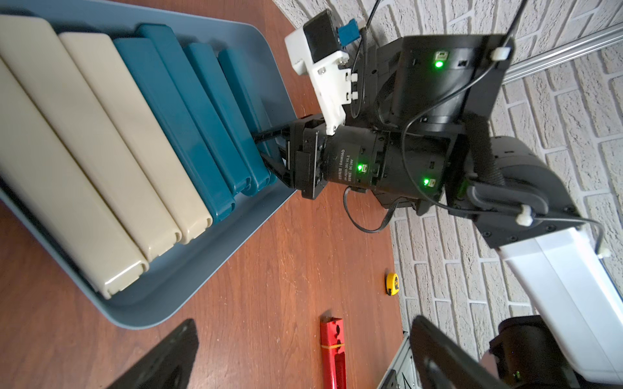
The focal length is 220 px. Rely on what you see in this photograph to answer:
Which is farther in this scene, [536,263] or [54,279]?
[536,263]

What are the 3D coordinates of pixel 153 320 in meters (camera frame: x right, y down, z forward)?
(-0.098, 0.072, 0.140)

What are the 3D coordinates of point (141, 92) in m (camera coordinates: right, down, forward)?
(-0.122, -0.074, 0.161)

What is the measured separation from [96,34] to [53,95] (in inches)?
1.98

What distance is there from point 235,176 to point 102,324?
5.49 inches

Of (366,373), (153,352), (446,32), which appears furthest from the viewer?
(446,32)

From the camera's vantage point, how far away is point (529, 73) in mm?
632

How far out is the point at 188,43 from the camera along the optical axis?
197 mm

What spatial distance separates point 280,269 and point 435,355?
239 mm

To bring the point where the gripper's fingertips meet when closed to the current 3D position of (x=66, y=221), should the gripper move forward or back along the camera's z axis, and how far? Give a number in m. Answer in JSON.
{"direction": "forward", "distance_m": 0.024}

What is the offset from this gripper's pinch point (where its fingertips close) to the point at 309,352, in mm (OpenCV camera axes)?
(3, 160, 225)

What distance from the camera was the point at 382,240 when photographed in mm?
673

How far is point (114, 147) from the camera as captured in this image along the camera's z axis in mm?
140

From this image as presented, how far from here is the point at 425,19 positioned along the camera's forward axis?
1.624 feet

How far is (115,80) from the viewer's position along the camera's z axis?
0.478 feet

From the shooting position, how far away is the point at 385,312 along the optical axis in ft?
1.976

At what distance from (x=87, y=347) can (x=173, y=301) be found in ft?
0.183

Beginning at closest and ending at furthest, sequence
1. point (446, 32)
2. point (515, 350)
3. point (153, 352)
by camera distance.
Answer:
point (153, 352), point (515, 350), point (446, 32)

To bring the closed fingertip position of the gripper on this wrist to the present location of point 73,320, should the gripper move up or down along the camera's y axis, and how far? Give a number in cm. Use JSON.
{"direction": "down", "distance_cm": 2.2}

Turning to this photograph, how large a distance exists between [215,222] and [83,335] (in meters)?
0.105

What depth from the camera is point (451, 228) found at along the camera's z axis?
70.8 centimetres

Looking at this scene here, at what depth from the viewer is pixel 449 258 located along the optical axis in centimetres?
70.5

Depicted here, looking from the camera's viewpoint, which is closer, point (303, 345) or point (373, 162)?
point (373, 162)

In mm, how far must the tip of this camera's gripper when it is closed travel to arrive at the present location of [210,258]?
127

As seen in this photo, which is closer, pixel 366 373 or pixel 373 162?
pixel 373 162

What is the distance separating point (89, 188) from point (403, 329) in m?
0.894

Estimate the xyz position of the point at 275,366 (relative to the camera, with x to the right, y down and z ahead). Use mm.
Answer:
(-38, 191, 267)
